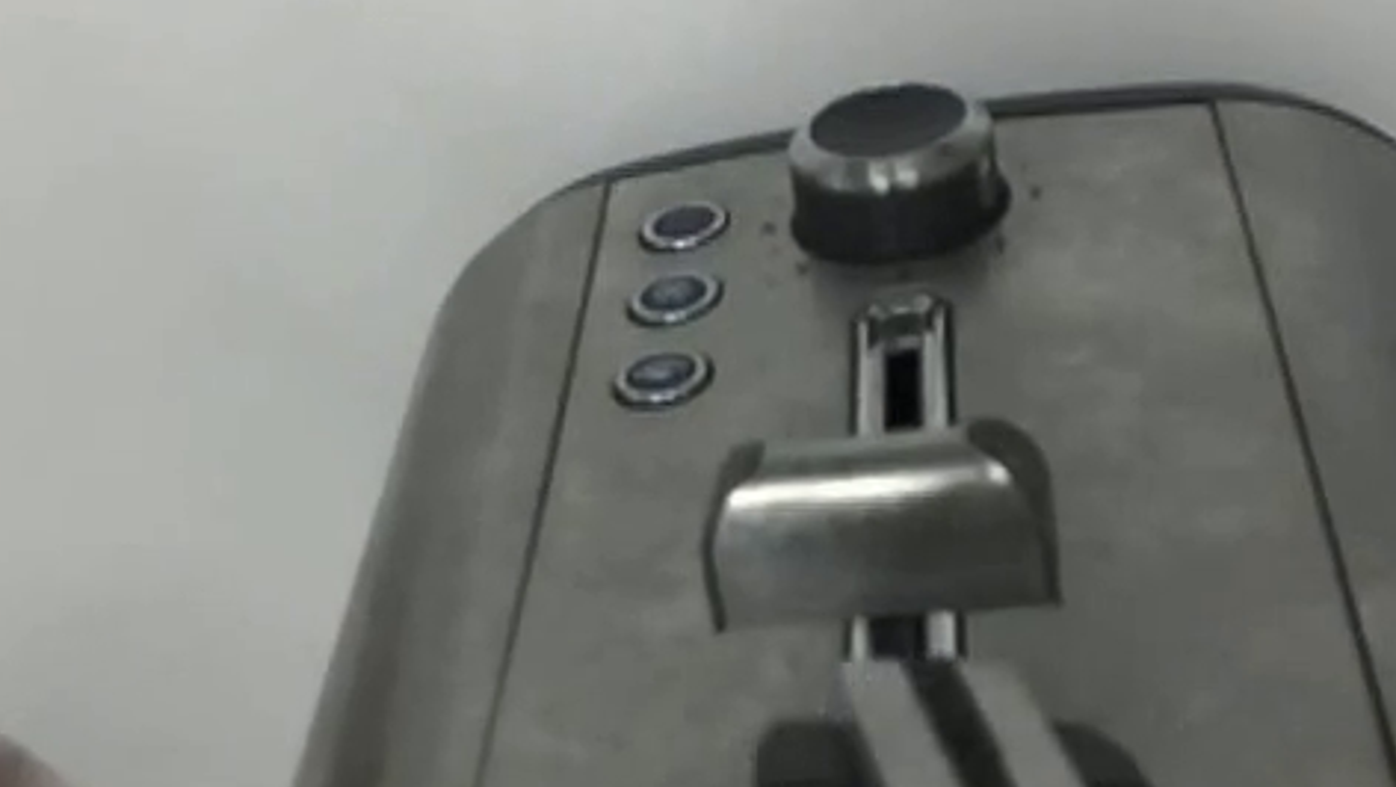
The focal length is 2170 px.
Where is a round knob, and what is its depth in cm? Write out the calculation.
Location: (894, 173)
Endpoints: (793, 187), (995, 159)
Apparent size = √((995 - 793)² + (187 - 159)²) = 204 px
Actual size ≈ 2.4 cm
Distance = focal length · actual size / apparent size = 2170 · 2.4 / 204 = 25.5 cm
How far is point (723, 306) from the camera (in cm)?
25.8
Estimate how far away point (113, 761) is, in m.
0.402
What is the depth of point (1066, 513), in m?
0.210
